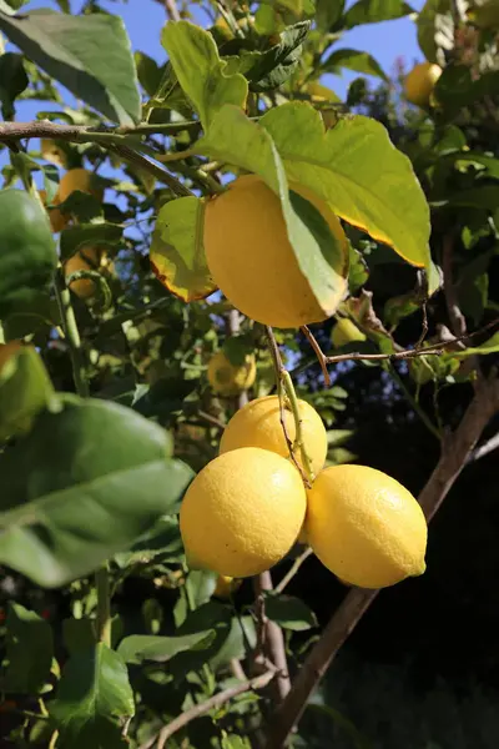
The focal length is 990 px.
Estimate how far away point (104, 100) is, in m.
0.438
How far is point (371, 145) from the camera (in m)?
0.437
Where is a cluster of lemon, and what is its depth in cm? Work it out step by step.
Location: (285, 511)
Edges: (195, 478), (424, 541)
Size in the image = sqrt((424 - 195)^2 + (541 - 478)^2) = 238 px
Real size: about 13.3 cm
Depth = focal length * real size / size in the image = 990 * 13.3 / 238 = 55.3 cm
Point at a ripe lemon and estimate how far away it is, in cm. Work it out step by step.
Location: (261, 254)
Edges: (231, 185), (292, 327)
Size in the image = sqrt((292 - 231)^2 + (327 - 185)^2) = 155 px
Real size: about 7.5 cm
Depth = focal length * real size / size in the image = 990 * 7.5 / 155 = 47.9 cm
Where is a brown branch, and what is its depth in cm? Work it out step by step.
Location: (207, 708)
Edges: (140, 747), (272, 670)
Size in the image = sqrt((272 - 140)^2 + (747 - 670)^2) = 153 px
Real size: about 12.8 cm
Depth = focal length * real size / size in the image = 990 * 12.8 / 153 = 82.8 cm
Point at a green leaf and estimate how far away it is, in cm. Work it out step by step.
Location: (295, 209)
Edges: (222, 109), (342, 296)
Size in the image = sqrt((342 - 222)^2 + (296 - 109)^2) = 222 px
Real size: about 9.6 cm
Depth = focal length * real size / size in the image = 990 * 9.6 / 222 = 42.8 cm
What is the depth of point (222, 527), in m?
0.525
